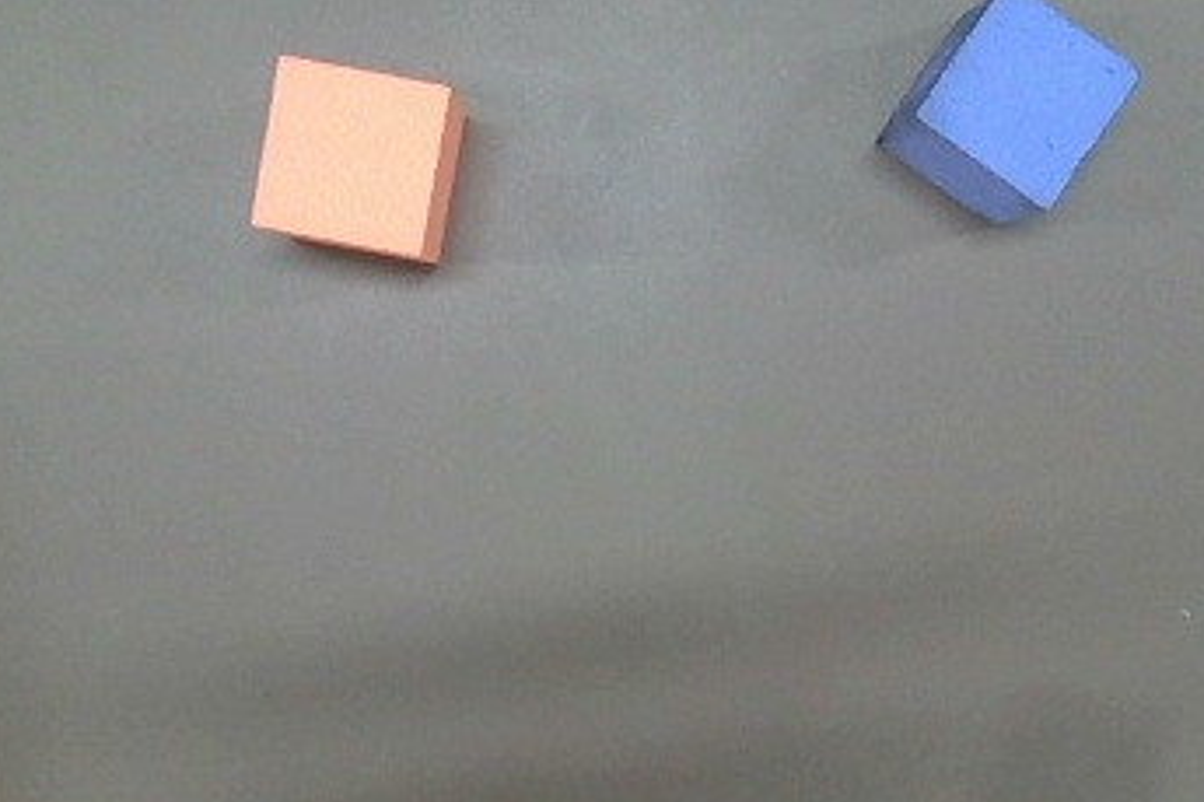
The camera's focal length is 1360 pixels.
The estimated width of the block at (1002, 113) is 6.2cm.
